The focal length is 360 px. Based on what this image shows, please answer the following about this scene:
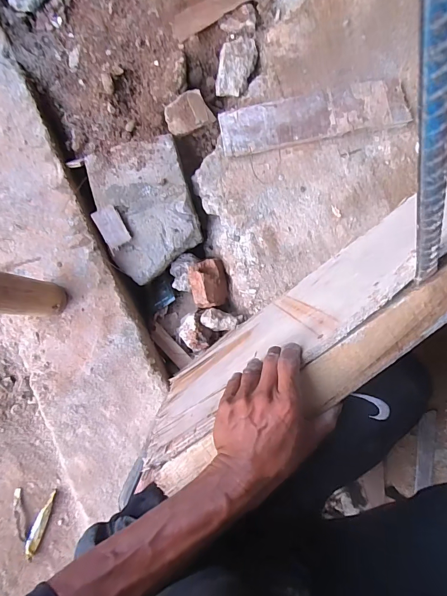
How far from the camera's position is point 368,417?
0.41m

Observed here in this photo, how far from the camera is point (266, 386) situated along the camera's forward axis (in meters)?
0.36

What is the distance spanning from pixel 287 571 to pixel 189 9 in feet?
3.46

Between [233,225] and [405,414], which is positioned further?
[233,225]

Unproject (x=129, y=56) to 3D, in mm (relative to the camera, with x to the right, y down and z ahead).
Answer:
(-217, -555, 821)

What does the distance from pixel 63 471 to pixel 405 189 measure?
2.902 ft

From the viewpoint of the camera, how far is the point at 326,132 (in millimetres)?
731

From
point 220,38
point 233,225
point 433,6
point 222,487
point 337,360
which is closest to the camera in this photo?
point 433,6

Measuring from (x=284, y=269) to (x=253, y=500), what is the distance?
48.0cm

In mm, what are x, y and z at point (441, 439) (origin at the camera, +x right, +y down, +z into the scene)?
(420, 273, 688)

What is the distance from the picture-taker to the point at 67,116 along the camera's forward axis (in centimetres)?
80.4

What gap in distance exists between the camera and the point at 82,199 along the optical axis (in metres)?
0.75

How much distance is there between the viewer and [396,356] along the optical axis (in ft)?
1.28

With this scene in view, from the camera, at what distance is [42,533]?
0.69 meters

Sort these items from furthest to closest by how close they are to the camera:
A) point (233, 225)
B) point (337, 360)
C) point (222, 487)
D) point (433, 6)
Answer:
point (233, 225) → point (337, 360) → point (222, 487) → point (433, 6)

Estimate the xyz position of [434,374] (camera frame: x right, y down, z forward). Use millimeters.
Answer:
(414, 149, 697)

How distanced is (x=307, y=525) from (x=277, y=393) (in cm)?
19.4

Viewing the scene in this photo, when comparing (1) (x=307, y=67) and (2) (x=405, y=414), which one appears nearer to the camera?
(2) (x=405, y=414)

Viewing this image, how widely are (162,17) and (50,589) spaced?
103.5 cm

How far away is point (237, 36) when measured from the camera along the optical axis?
2.706 feet

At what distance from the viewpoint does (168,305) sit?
78.5 centimetres

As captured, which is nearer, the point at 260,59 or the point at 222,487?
the point at 222,487

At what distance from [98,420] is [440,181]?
66.9 cm
